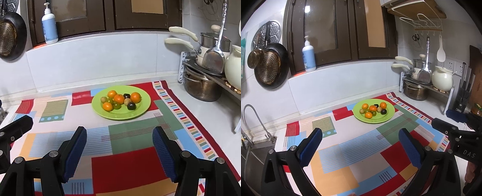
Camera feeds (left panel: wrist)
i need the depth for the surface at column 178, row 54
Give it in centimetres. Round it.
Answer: about 55 cm
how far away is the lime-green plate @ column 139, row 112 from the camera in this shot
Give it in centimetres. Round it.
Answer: about 41 cm
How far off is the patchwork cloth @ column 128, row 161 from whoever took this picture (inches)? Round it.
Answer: about 11 in
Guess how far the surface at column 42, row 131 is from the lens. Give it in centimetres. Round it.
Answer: about 37 cm
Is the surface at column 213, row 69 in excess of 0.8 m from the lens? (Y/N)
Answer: N
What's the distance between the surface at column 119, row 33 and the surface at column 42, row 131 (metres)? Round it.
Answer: about 0.47 m
